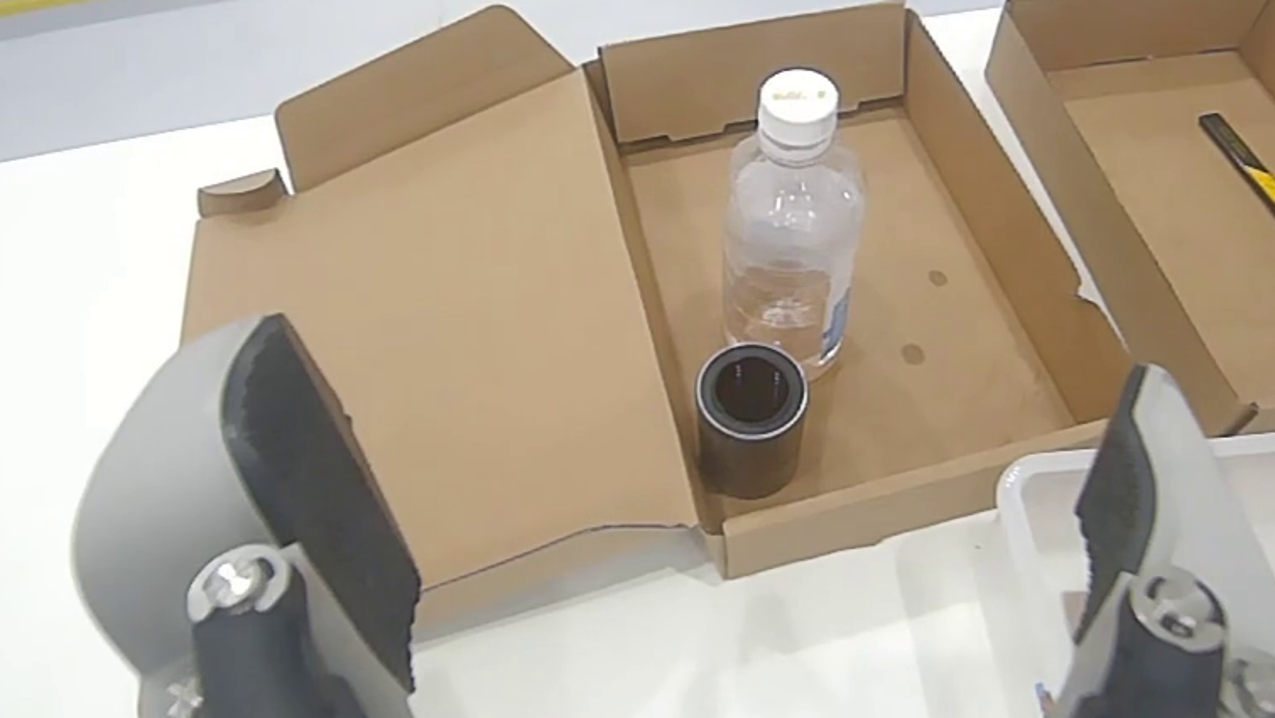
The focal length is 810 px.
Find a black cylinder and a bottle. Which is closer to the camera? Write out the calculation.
Black cylinder: at (754, 394), depth ≈ 38.3 cm
Bottle: at (791, 178), depth ≈ 32.8 cm
Comparison: 32.8 < 38.3
Closer: bottle
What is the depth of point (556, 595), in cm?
38.8
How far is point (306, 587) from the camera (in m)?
0.087
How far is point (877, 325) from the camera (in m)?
0.468
